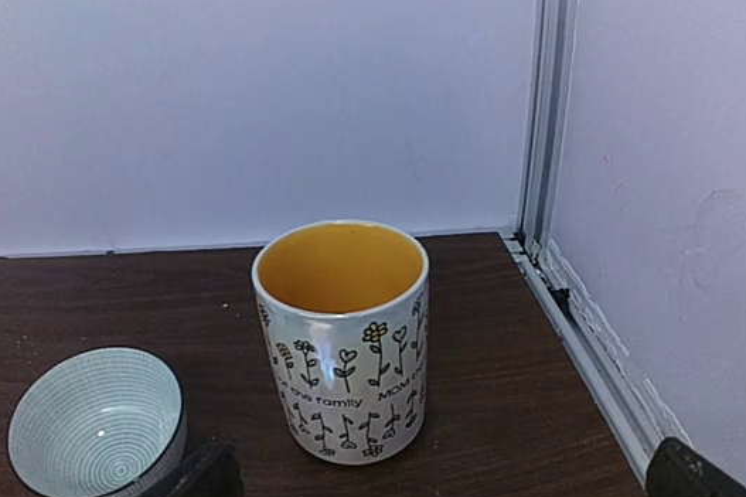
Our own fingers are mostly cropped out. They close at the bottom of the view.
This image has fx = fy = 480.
<question>What lateral correction lines the TCP up with the flowered mug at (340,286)?</question>
<answer>0.057 m left</answer>
<question>How far to go forward till I'm level with the flowered mug?</question>
<answer>0.173 m</answer>
